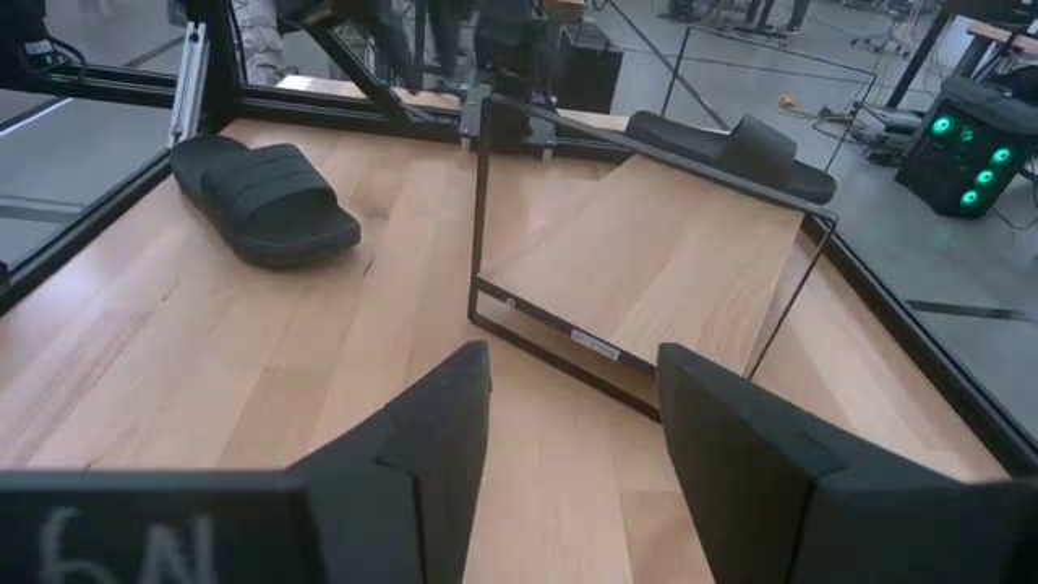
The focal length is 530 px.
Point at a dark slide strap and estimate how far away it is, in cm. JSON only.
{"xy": [265, 176], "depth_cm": 45.3}
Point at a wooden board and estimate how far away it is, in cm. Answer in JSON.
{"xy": [192, 362], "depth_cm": 35.5}
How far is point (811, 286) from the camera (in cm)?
53.1
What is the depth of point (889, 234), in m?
2.623
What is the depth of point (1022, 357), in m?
1.941
